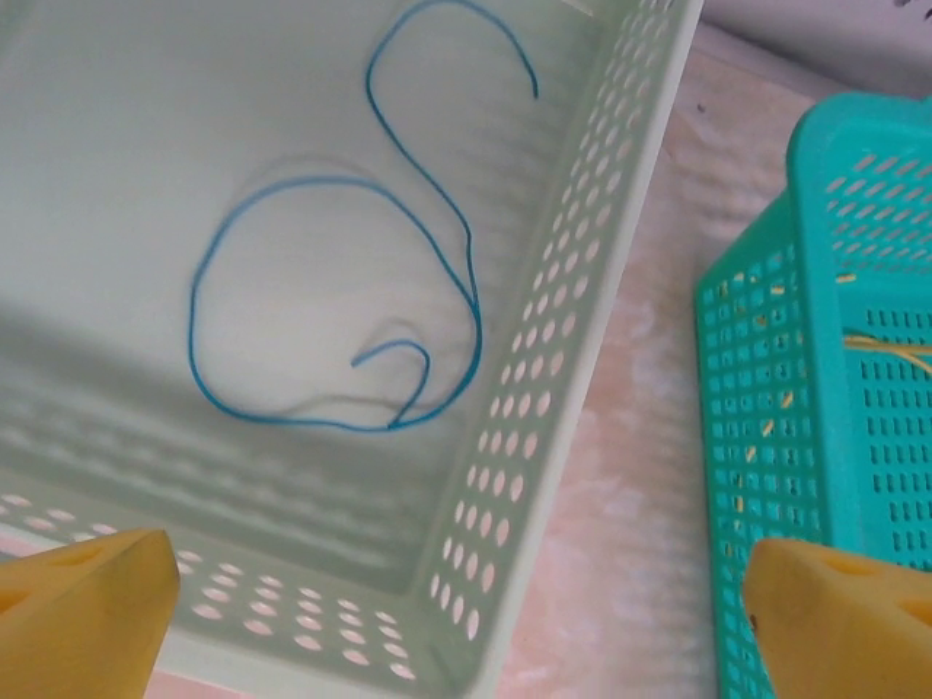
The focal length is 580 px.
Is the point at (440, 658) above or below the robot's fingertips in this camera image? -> below
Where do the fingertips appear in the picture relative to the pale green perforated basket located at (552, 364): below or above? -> below
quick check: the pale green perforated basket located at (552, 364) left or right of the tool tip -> right
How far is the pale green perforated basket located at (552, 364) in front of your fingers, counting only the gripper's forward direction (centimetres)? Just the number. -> 11.0
